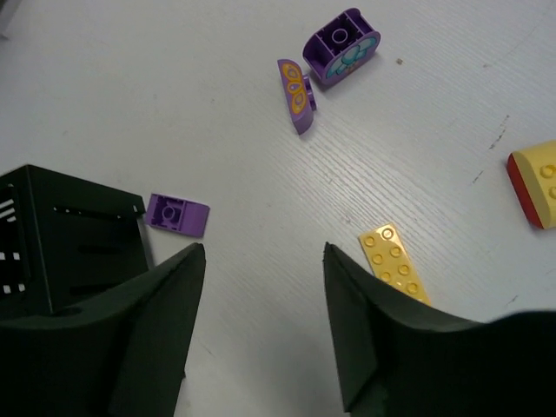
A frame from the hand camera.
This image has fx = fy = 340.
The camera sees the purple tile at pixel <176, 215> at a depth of 32.9 centimeters.
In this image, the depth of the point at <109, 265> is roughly 27.9 centimeters.
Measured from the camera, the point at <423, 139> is 30.1 centimeters away.
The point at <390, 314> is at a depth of 7.4 centimeters.
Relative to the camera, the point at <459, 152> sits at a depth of 29.3 centimeters.
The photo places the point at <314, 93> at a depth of 33.1 centimeters.
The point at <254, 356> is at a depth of 31.1 centimeters.
